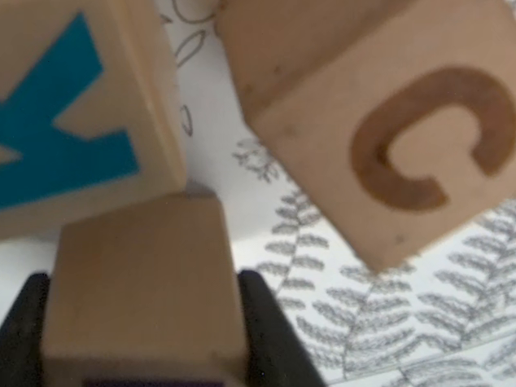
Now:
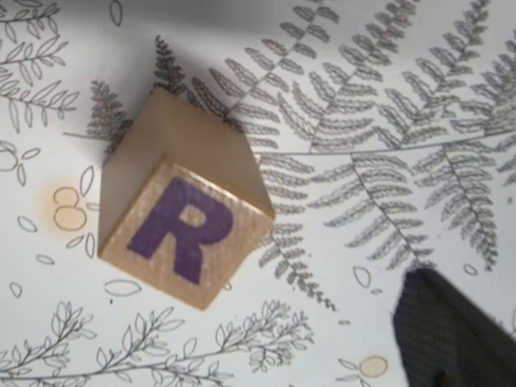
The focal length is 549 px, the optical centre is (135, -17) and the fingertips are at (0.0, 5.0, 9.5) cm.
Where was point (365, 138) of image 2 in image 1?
[411, 348]
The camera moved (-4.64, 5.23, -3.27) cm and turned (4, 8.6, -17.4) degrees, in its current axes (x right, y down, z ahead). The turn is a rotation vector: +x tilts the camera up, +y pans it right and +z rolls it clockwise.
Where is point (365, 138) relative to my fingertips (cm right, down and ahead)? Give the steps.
In image 1: (411, 348)
Lens distortion: small
Corrected for the turn = (411, 348) rotated by (-4, -8.6, 17.4) degrees = (202, 442)
Disparity in y = 442 - 138 = 304 px
Pixels from centre = 442 - (-17) = 459 px
Depth = (focal length * move down - pixels from centre * move ahead) / disparity = (549 * 5.23 - 459 * (-3.27)) / 304 = (2871.27 - (-1500.93)) / 304 = 4372.2 / 304 = 14.4 cm
Right of the camera: about 6.0 cm
Down from the camera: about 3.8 cm
From the fingertips = (right, down, depth) - fingertips = (6.0, 3.8, 14.4) - (0.0, 5.0, 9.5) = (6.0, -1.2, 4.9) cm
Between the fingers? no
